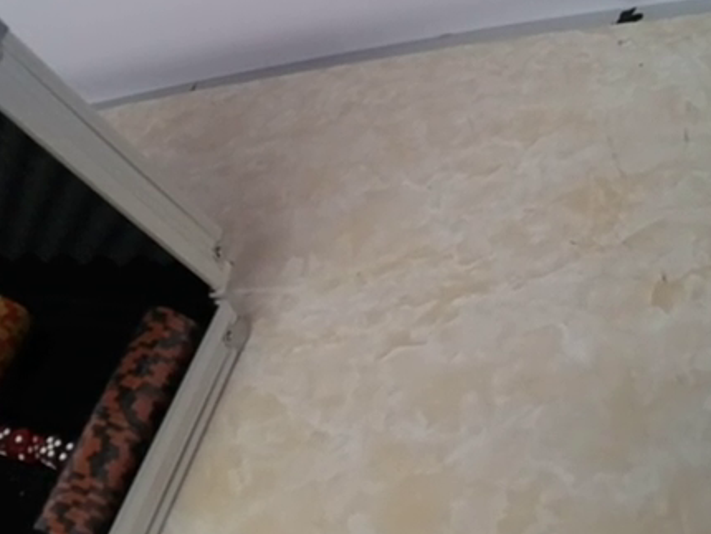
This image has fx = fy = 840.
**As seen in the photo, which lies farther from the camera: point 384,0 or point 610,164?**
Point 384,0.

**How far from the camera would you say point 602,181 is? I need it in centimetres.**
About 46.9 cm.

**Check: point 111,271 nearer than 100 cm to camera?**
Yes.

